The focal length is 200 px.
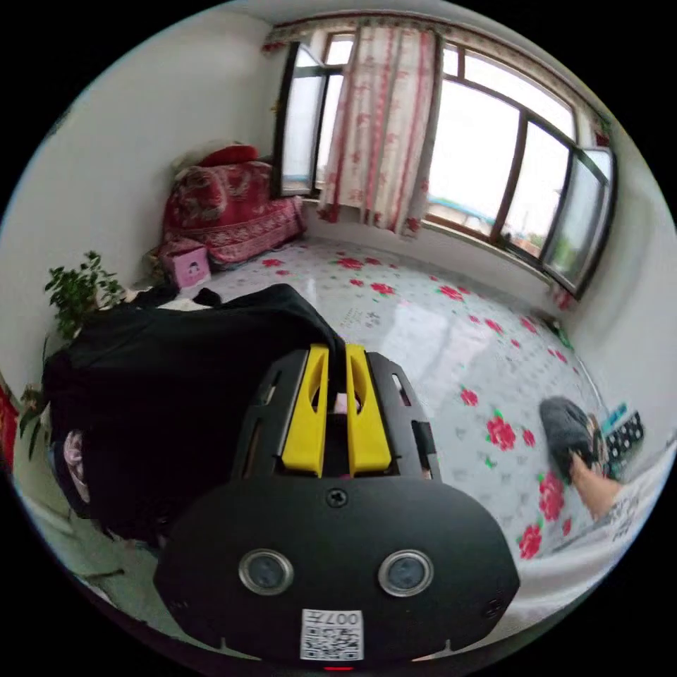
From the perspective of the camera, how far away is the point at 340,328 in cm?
81.9

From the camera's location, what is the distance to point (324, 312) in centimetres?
89.0
